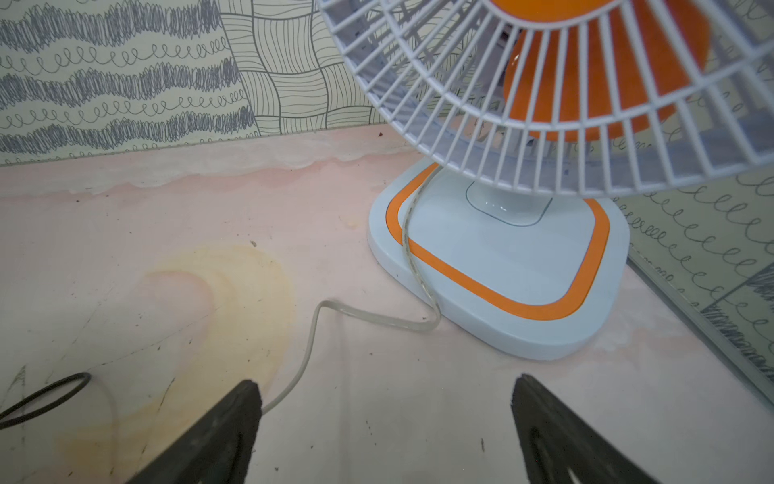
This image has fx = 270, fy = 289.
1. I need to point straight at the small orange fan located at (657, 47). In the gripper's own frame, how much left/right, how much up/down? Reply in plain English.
In the tool frame, pointing the fingers straight at the small orange fan located at (657, 47) calls for a shift of 85 mm to the right and 99 mm up.
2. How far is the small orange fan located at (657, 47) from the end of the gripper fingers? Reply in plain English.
Approximately 136 mm.
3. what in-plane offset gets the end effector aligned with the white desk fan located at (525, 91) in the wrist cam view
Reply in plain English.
Slide 56 mm to the right and 88 mm up.
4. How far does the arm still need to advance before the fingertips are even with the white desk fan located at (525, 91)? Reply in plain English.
About 60 mm, forward only.
